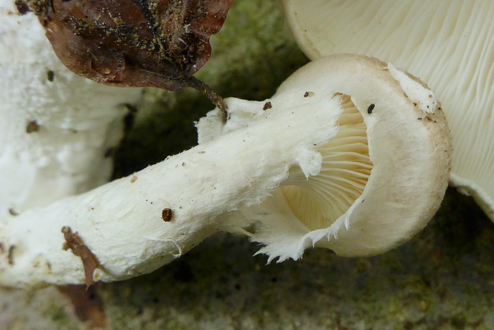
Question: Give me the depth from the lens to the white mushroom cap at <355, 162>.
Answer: around 13.4 cm

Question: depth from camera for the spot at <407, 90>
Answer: around 13.0 cm

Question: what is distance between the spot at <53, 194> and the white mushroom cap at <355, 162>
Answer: around 9.5 cm

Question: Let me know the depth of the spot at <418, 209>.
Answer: around 13.2 cm

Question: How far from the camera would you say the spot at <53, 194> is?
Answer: around 17.1 cm

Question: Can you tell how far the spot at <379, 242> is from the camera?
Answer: around 14.0 cm

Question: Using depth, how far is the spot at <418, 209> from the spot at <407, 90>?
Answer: around 2.9 cm

